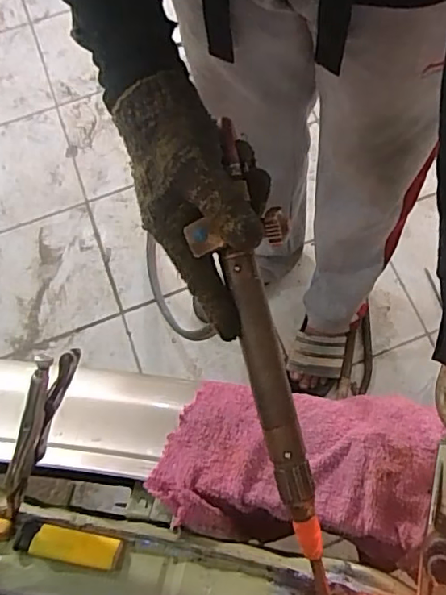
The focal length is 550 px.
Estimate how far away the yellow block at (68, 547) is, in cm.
43.3
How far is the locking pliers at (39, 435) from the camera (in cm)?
41.7
